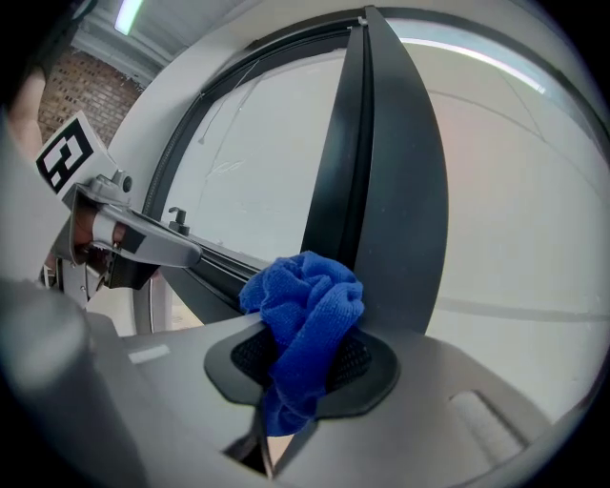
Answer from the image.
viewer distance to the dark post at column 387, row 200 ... 10.3 centimetres
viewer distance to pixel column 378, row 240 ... 10.3 centimetres
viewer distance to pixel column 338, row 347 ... 6.7 centimetres
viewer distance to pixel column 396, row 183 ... 10.1 centimetres
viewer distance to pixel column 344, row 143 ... 12.0 centimetres
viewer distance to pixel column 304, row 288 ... 8.3 centimetres
